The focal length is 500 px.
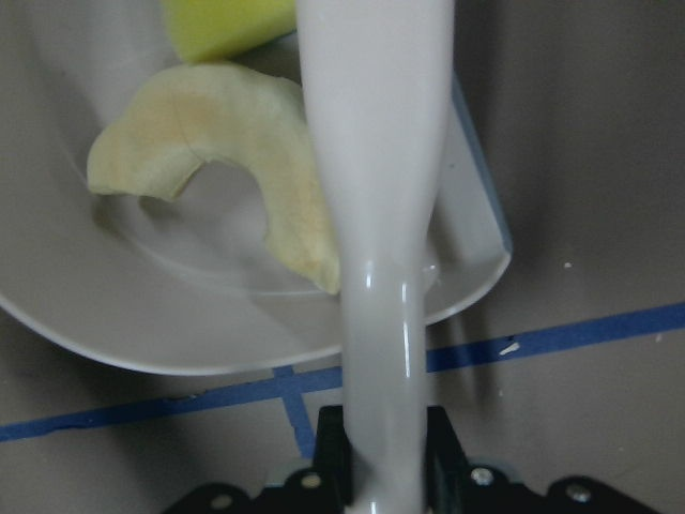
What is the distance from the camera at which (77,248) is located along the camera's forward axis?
0.193m

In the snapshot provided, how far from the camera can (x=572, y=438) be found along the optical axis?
200mm

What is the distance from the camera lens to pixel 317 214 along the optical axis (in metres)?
0.172

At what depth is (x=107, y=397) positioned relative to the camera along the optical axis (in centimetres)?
25.0

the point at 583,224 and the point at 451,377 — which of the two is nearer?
the point at 583,224

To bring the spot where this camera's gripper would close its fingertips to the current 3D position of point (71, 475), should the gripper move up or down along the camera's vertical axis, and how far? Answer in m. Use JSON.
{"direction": "down", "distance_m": 0.061}

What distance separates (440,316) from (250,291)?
0.078 meters

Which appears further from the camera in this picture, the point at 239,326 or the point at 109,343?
the point at 239,326

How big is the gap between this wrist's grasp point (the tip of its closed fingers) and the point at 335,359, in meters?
0.059

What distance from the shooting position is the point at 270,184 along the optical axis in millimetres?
172

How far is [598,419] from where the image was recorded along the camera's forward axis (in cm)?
19.5

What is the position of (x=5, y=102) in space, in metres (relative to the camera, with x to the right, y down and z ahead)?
(-0.134, -0.062, 0.196)

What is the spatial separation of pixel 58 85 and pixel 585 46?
203mm

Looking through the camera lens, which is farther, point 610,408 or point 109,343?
point 610,408

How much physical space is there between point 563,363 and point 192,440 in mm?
175

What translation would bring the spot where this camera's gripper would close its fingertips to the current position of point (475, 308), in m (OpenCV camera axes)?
(0.040, -0.038, 0.035)

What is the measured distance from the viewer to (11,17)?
199 mm

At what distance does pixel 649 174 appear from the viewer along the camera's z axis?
170 millimetres

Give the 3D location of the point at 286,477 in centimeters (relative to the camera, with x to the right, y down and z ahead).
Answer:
(-1.3, 5.1, 11.5)

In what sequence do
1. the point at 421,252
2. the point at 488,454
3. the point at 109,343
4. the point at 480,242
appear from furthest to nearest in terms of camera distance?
the point at 488,454
the point at 480,242
the point at 109,343
the point at 421,252

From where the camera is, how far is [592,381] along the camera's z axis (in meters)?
0.192

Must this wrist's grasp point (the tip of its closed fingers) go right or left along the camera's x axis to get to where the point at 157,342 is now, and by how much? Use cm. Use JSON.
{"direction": "left", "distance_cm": 7.8}

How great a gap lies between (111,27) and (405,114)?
141 mm

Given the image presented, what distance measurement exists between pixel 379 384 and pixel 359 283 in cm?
2.7

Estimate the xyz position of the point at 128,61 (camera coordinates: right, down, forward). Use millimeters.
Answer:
(-86, -79, 198)

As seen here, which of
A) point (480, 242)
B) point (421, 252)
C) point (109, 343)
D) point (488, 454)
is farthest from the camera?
point (488, 454)

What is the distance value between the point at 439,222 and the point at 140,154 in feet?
0.368
